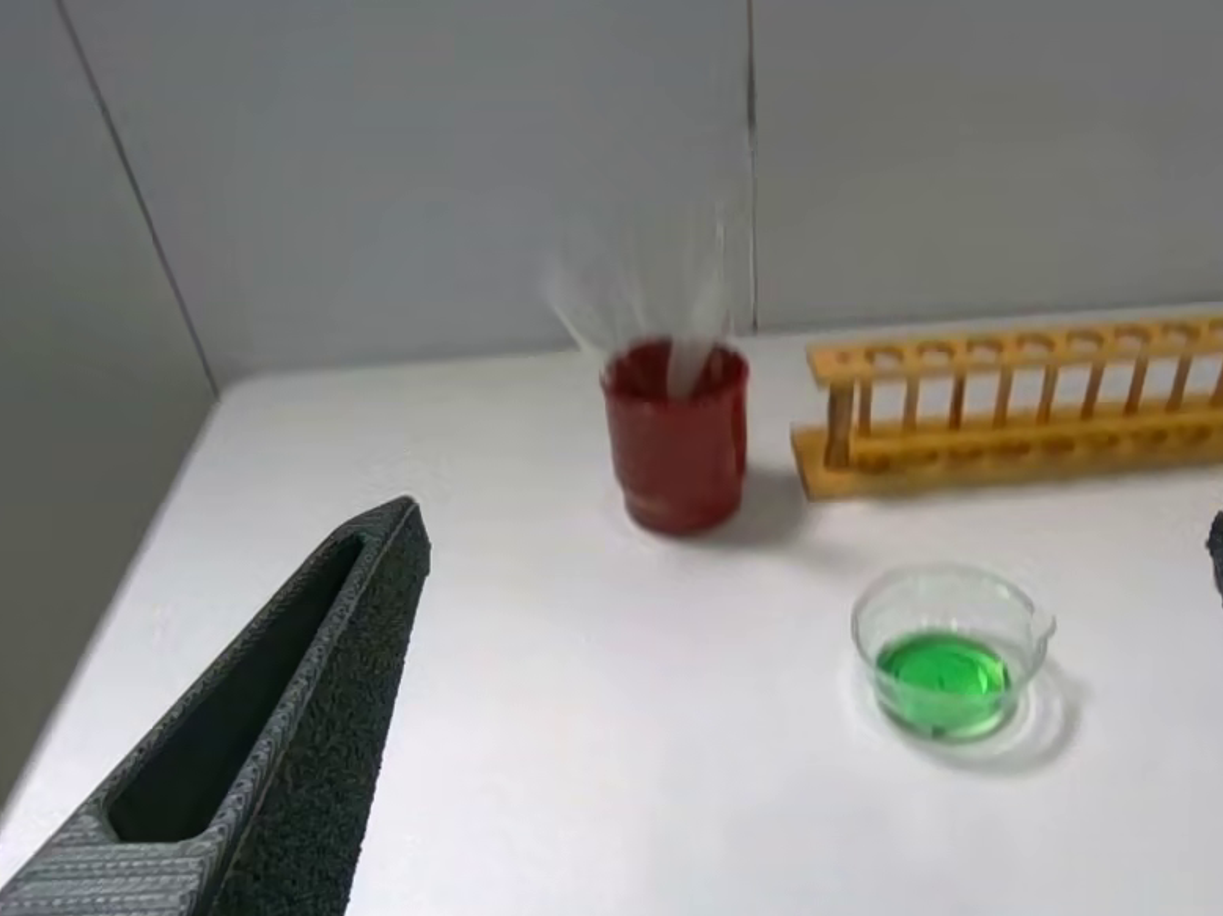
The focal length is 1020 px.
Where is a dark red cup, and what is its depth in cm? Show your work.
Location: (675, 437)
Edges: (611, 434), (746, 437)
Size in pixels = √((746 - 611)² + (437 - 434)²) = 135 px
True size ≈ 7.3 cm
Depth = focal length × true size / size in pixels = 1020 × 7.3 / 135 = 55.2 cm
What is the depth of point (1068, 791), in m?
0.44
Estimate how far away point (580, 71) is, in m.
0.65
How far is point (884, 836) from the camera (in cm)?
42.1
